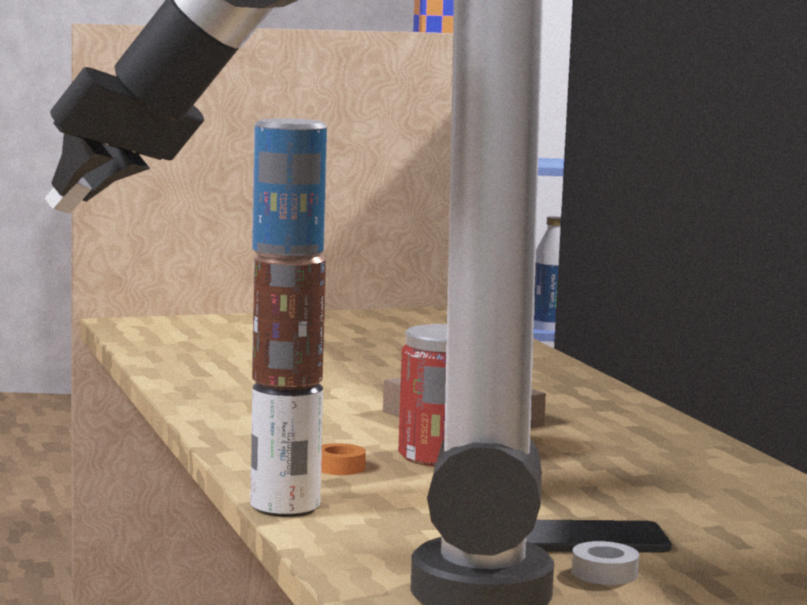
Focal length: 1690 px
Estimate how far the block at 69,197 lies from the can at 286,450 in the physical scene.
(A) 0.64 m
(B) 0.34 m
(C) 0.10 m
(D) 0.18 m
(B)
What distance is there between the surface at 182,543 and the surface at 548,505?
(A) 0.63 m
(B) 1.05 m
(B)
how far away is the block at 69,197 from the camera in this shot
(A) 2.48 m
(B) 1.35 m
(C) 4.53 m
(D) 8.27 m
(B)
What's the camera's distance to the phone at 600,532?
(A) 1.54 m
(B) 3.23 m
(A)
